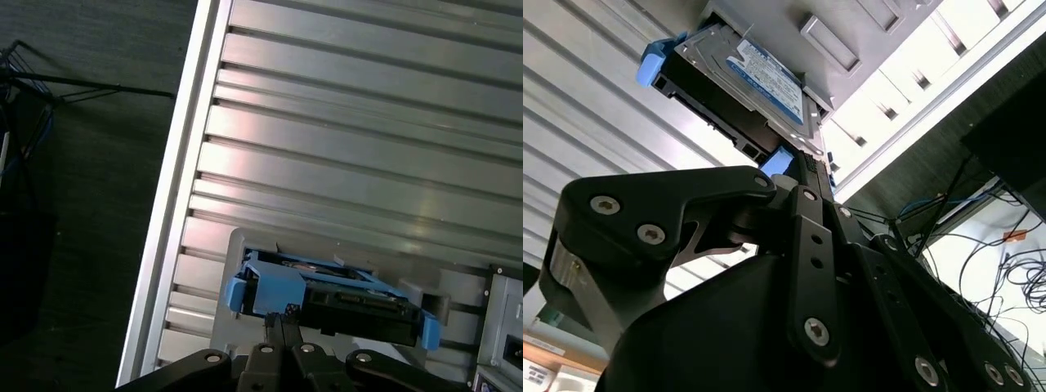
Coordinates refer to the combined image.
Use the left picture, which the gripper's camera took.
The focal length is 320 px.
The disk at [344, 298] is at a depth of 7.1 in.
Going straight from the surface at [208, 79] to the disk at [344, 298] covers 10.3 in.
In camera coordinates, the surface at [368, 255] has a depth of 13.0 in.
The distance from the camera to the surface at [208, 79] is 13.4 in.
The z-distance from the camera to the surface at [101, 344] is 45.1 in.
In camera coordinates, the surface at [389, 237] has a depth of 13.1 in.
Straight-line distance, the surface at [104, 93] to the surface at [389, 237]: 43.3 in.
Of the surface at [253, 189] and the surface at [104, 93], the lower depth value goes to the surface at [253, 189].
